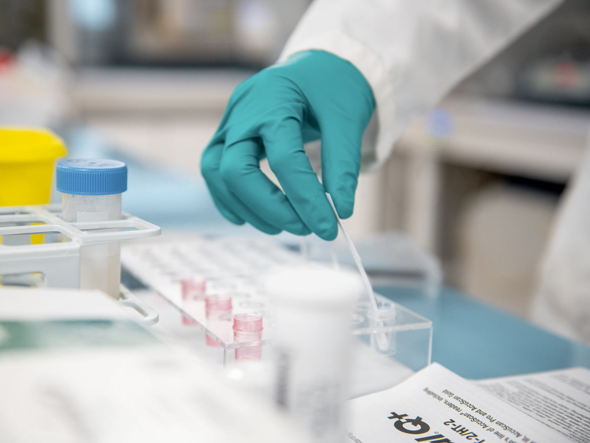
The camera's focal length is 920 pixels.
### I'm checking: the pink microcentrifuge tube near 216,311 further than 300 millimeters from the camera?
yes

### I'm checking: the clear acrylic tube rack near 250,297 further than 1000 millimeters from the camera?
no

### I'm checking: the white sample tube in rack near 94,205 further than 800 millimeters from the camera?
no

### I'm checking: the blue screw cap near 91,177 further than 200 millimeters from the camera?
yes

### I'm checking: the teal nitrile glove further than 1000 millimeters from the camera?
no

